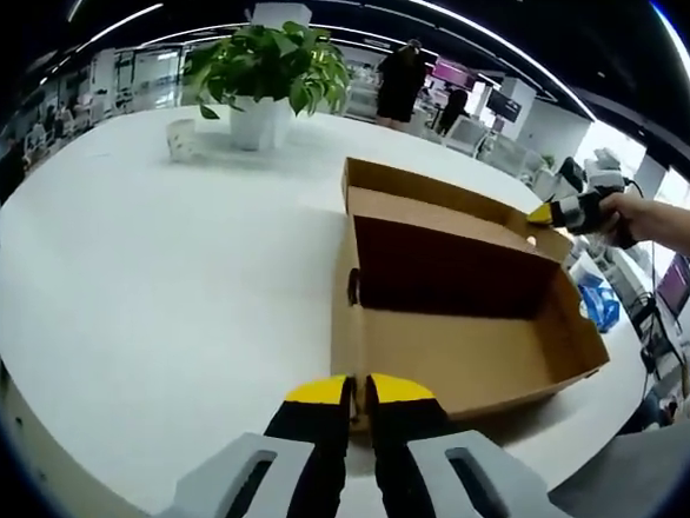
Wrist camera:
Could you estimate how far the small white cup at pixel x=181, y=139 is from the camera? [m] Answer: It's 0.386 metres away.
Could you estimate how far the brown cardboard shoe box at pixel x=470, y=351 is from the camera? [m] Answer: It's 0.210 metres away.
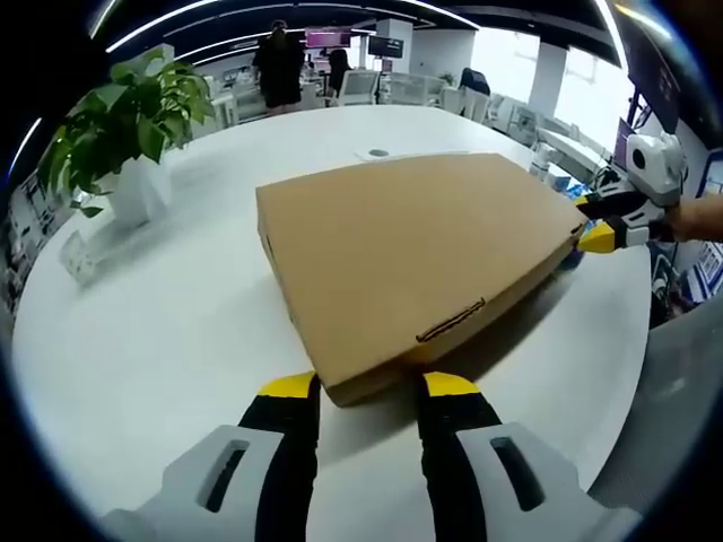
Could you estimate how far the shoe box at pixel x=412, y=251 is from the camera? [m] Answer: It's 0.126 metres away.
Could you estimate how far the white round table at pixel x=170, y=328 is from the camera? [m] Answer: It's 0.171 metres away.
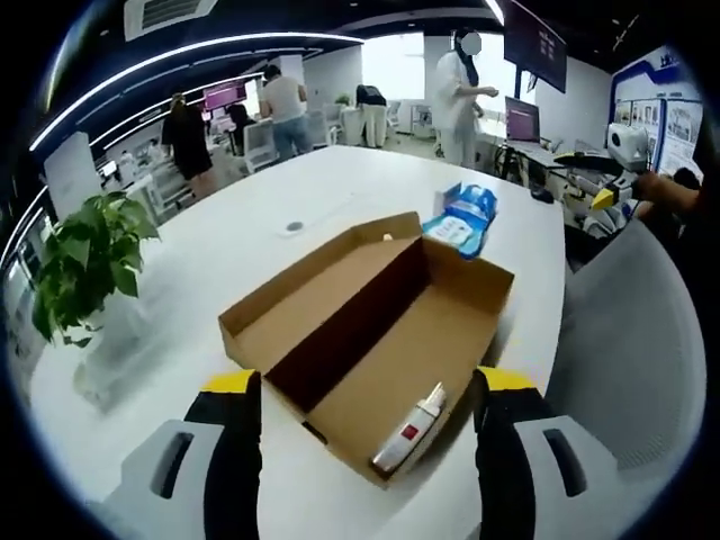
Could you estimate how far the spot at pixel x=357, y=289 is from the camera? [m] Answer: It's 0.274 metres away.
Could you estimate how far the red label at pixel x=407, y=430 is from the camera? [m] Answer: It's 0.201 metres away.
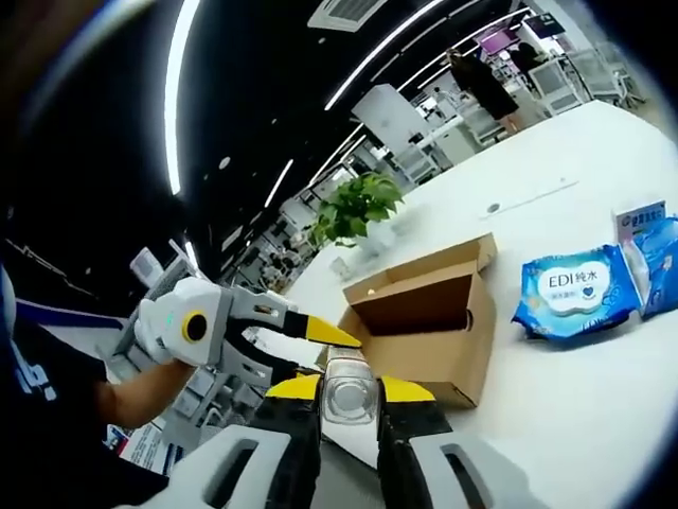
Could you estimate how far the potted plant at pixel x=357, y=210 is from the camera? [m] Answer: It's 0.750 metres away.
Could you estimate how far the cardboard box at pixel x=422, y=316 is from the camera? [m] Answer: It's 0.382 metres away.
